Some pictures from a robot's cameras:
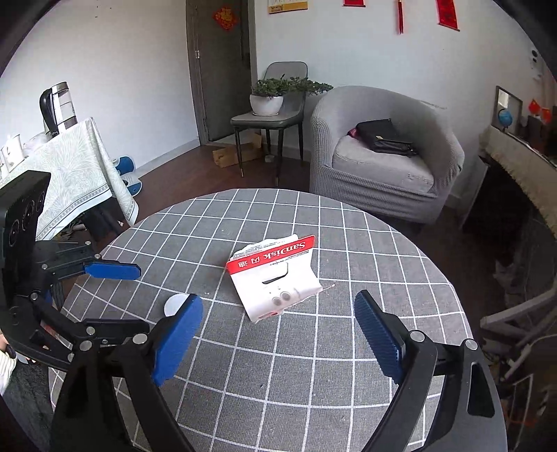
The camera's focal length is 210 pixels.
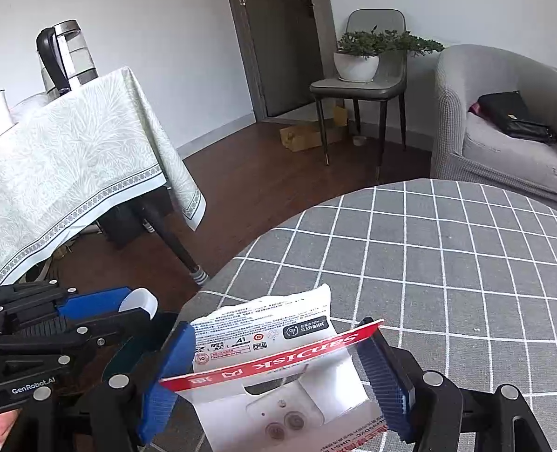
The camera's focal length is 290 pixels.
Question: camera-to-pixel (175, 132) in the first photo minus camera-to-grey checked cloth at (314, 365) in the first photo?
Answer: 1.74m

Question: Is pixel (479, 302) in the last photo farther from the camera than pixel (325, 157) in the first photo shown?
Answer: no

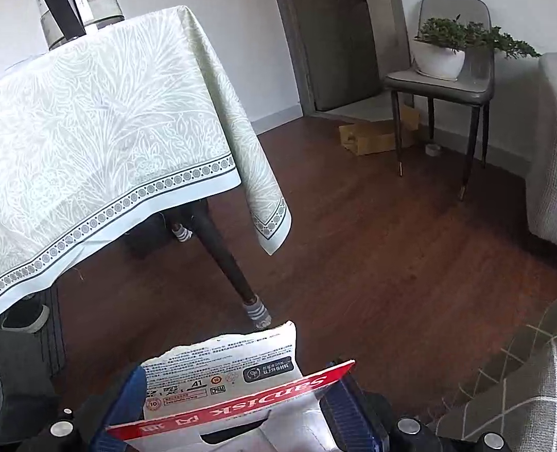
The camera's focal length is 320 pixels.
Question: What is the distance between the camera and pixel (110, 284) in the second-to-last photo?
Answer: 1.03m

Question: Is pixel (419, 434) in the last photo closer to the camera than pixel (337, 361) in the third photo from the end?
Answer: yes

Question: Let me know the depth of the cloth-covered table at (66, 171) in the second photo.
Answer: 0.46m

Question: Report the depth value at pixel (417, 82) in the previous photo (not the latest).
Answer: 1.27m

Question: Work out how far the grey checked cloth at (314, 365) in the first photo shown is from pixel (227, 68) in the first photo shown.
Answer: 2.78m

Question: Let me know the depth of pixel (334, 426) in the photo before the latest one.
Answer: 0.10m

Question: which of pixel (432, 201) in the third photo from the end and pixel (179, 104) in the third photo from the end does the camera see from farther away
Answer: pixel (179, 104) in the third photo from the end

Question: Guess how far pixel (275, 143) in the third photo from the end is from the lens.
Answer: 1.69m

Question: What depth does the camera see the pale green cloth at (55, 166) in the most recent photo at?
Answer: 0.32m

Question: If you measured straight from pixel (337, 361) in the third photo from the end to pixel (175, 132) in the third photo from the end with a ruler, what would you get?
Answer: 2.37m

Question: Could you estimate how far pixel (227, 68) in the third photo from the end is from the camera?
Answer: 1.90m

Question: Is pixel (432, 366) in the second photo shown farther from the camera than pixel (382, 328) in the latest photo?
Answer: no

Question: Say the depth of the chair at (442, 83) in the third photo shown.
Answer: 0.97m

